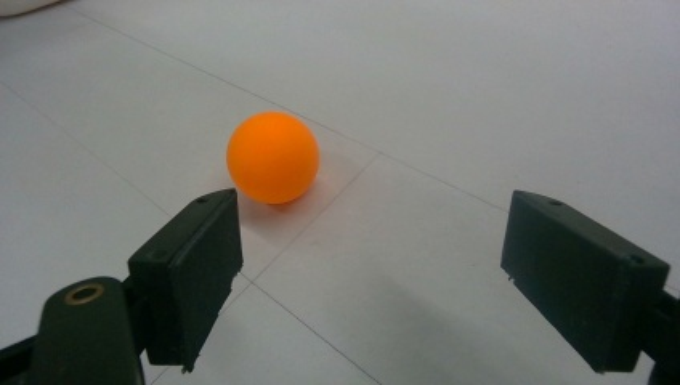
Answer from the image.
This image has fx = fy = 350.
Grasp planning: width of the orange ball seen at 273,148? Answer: around 0.038 m
